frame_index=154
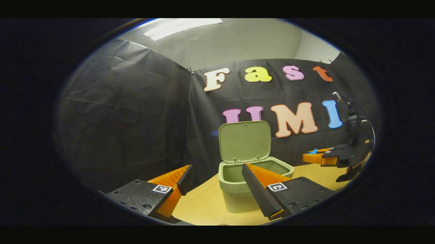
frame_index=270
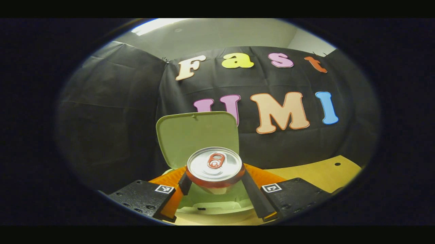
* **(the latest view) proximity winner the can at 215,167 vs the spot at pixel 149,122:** the can at 215,167
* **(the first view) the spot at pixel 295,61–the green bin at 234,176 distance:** 127.3 cm
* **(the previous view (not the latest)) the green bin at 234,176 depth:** 36.5 cm
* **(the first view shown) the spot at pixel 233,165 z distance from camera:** 35.7 cm
